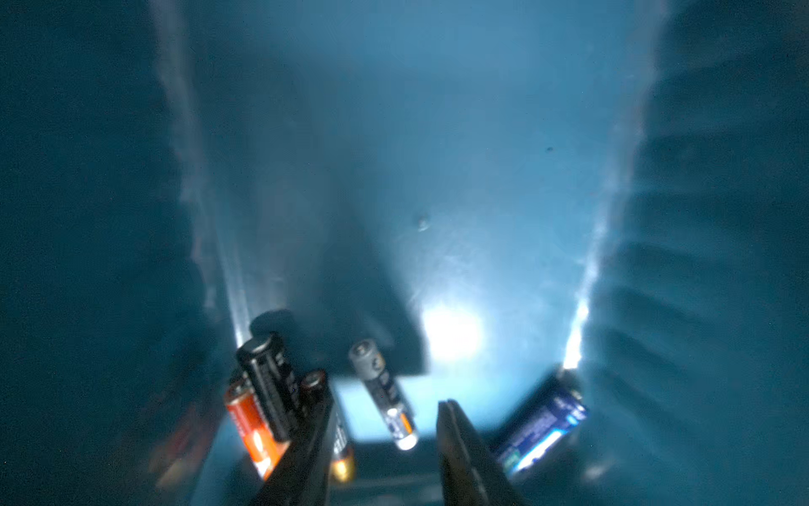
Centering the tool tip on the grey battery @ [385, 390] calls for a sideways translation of 4mm to the left.
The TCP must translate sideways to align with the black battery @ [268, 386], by 41mm to the left.
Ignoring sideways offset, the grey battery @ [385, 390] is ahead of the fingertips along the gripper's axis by 8mm.
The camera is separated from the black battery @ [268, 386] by 90mm.
